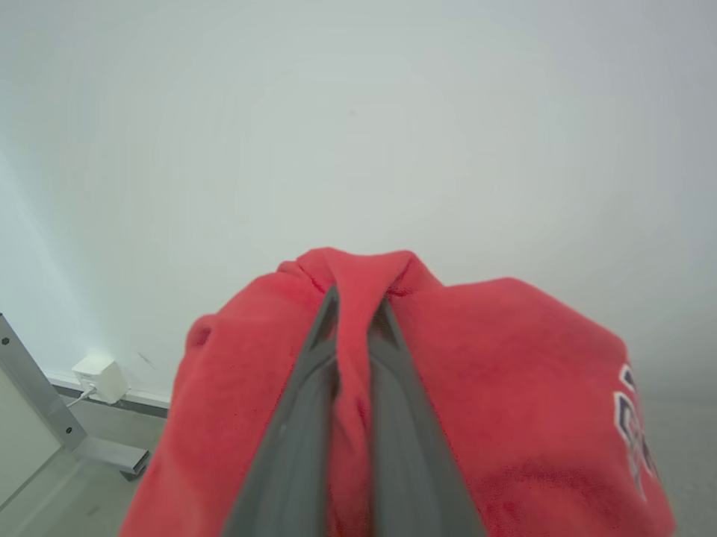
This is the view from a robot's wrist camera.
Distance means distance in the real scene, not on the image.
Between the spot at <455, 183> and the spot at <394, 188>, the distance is 6.6 centimetres.
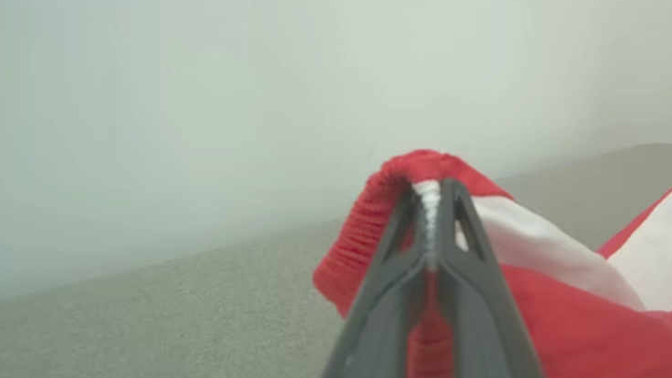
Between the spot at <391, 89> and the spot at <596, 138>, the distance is 42.9 centimetres.
